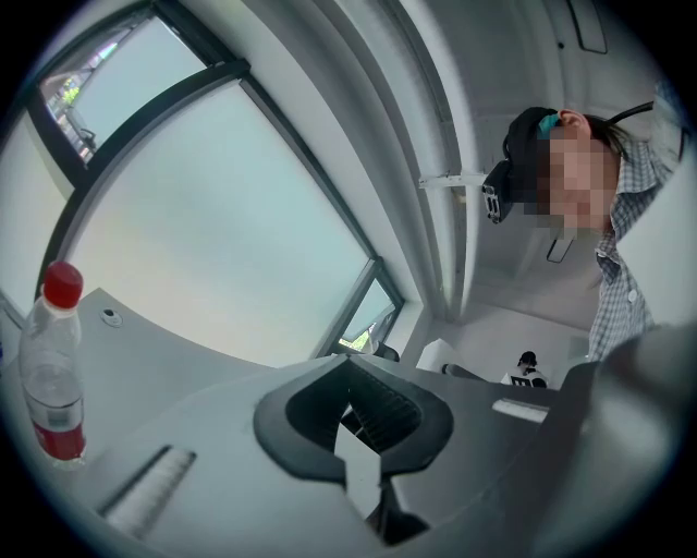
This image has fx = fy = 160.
is the spot at pixel (253, 278) closer than 2 m to the camera
Yes.
Looking at this photo, is the spot at pixel (432, 146) farther from the camera than the spot at pixel (378, 144)?
No.
what is distance of the spot at pixel (326, 247) to the camera
1.140 m.
the depth at the spot at pixel (430, 302)?
2.227 m.
How far do you reckon the spot at pixel (430, 302) is from the spot at pixel (285, 291)?
2.032 m.
From the camera, how far is the spot at pixel (269, 359)?
0.962 m.
How far is the spot at pixel (432, 146) away from the spot at pixel (326, 247)?
0.881 m.
